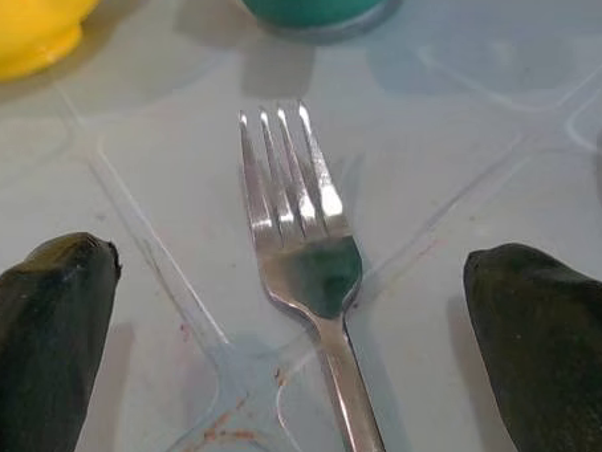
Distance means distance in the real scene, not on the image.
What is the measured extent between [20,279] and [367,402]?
0.066m

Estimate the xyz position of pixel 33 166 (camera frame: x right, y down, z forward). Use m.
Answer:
(-0.087, -0.020, 0.167)

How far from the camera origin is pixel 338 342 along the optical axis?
0.367ft

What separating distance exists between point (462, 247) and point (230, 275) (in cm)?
5.5

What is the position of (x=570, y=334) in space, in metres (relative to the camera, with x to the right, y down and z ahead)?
(0.035, 0.014, 0.073)

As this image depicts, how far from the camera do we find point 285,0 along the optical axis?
183 millimetres

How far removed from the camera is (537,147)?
15.1 centimetres

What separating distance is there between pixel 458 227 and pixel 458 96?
0.055 m

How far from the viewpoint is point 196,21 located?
0.223m

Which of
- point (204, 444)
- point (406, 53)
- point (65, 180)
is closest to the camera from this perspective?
point (204, 444)

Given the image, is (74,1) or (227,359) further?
(74,1)

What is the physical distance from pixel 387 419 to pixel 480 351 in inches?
0.93

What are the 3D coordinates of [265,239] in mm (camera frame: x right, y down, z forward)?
(-9, 3, 135)

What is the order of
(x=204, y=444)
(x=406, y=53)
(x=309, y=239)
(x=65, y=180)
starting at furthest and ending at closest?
(x=406, y=53), (x=65, y=180), (x=309, y=239), (x=204, y=444)

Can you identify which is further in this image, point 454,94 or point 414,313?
point 454,94

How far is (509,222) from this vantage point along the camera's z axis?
0.134 metres

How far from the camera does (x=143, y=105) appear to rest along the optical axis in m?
0.185

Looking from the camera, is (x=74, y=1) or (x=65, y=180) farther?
(x=74, y=1)

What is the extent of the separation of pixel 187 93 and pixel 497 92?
10.2 cm

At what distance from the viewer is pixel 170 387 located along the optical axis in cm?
11.0

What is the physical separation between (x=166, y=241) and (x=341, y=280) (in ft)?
0.157

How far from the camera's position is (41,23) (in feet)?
0.612

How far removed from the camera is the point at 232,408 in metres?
0.106
